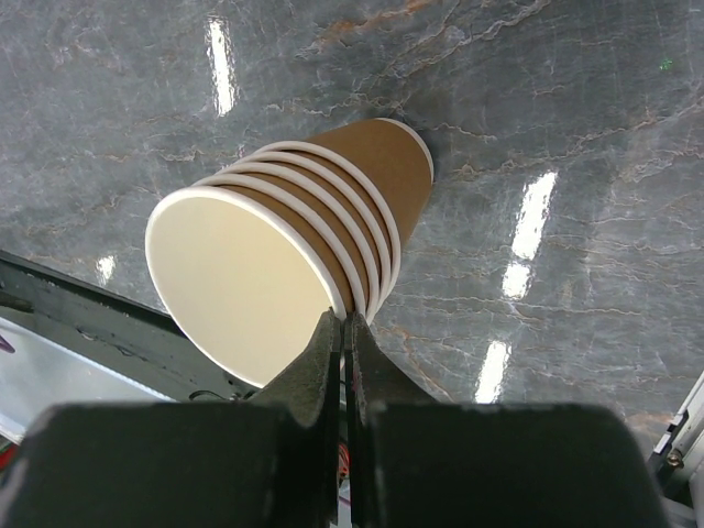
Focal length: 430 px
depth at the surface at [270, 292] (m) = 0.202
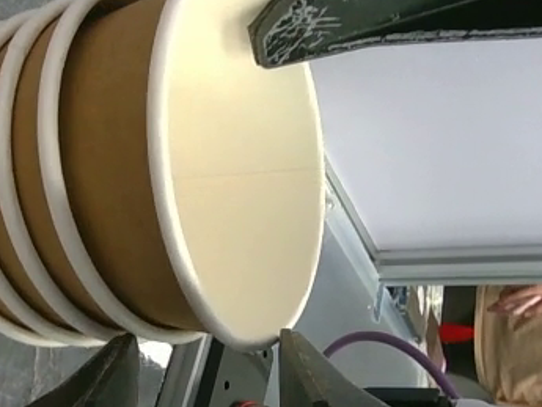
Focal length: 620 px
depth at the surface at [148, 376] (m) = 0.338
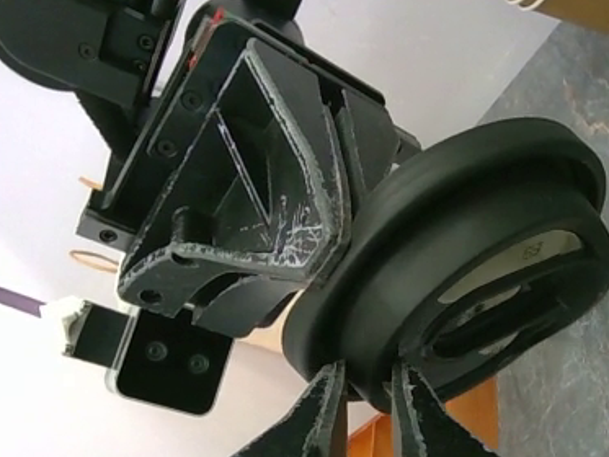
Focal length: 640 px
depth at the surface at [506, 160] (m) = 0.127
